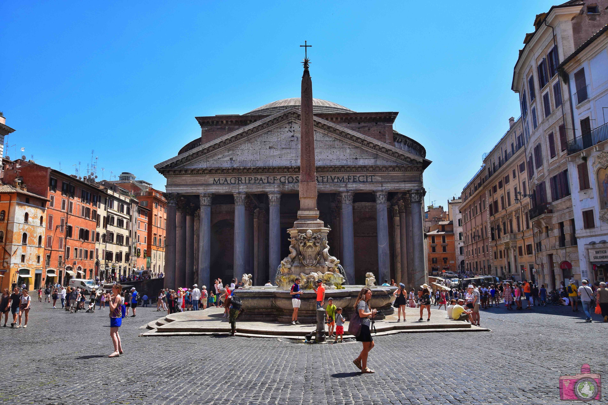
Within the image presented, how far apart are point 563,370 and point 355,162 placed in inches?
941

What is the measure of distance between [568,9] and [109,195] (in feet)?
148

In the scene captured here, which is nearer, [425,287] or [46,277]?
[425,287]

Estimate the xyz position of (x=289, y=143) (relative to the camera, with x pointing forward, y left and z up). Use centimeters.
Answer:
(3036, 94, 379)

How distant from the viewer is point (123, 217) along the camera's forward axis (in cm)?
5528

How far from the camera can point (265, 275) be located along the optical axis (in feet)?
119

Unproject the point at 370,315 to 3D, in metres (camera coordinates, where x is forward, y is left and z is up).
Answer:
(6.73, -0.94, -1.60)

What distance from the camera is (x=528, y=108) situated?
1157 inches

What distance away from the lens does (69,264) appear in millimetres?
43188

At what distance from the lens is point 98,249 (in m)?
49.4

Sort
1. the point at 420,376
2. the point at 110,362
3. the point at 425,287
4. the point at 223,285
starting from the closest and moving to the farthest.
the point at 420,376 → the point at 110,362 → the point at 425,287 → the point at 223,285

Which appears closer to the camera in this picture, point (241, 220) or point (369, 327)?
point (369, 327)

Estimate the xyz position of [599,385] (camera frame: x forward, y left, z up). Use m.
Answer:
(5.61, -3.48, -2.16)

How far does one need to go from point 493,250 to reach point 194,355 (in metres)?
43.5

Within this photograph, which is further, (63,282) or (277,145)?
(63,282)

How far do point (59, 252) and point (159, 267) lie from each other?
25173 millimetres

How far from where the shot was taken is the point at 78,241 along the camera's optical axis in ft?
148

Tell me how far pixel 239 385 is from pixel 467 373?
3107 millimetres

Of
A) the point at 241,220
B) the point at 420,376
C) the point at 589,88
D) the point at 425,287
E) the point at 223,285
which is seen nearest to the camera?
the point at 420,376

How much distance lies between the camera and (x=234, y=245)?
96.4 ft

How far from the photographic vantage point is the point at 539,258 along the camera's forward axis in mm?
29672

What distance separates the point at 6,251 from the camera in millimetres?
35719

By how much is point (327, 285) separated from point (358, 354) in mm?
4323
